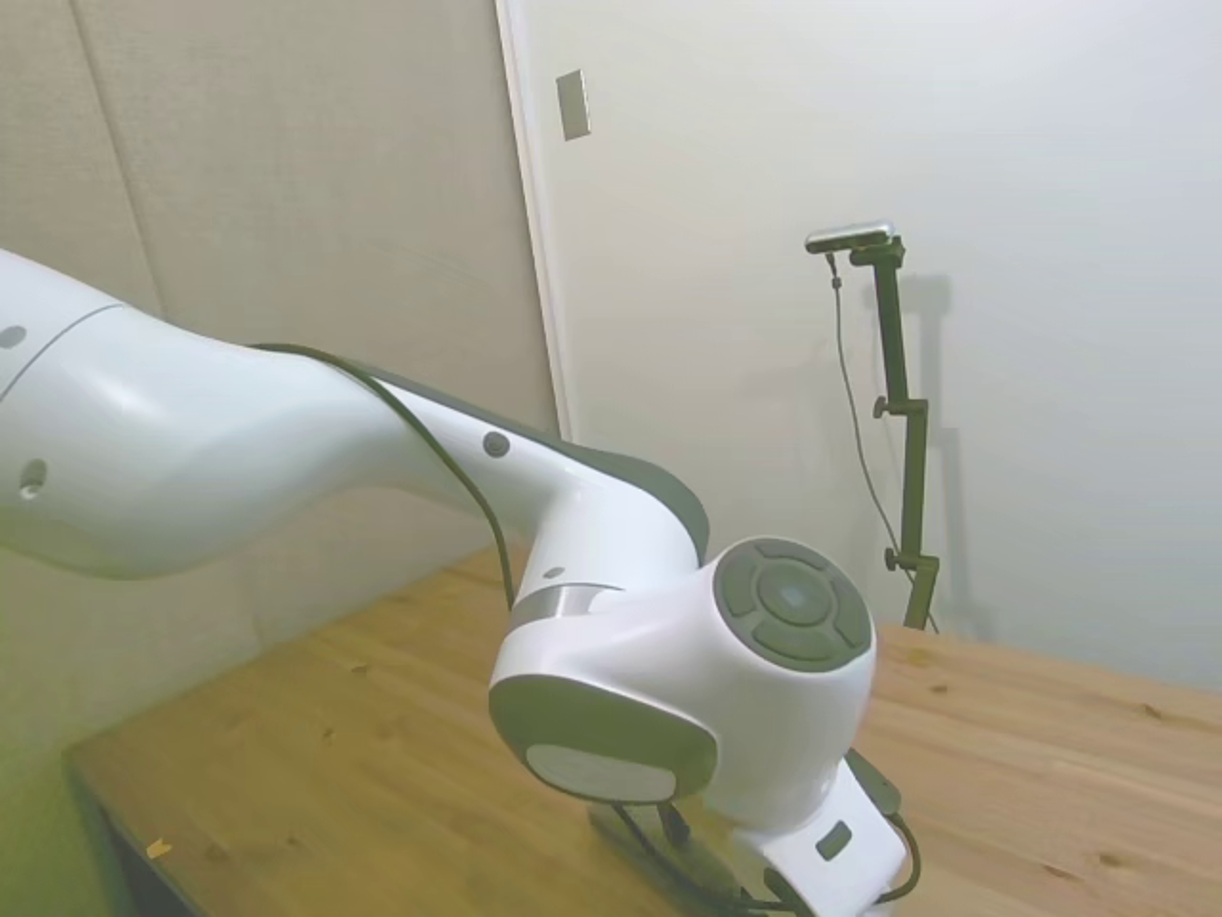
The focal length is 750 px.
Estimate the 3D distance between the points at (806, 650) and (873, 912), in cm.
19.2
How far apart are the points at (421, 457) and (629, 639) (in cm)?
14.8
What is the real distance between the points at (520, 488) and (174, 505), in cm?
16.9
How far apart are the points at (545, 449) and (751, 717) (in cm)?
17.7
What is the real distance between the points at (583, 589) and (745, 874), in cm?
23.0
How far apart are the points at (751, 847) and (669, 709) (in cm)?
11.5
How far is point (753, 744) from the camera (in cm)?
32.6
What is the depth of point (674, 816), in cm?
52.7
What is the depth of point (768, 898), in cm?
44.0
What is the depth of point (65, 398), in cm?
27.3
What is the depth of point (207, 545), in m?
0.31
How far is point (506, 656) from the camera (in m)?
0.35
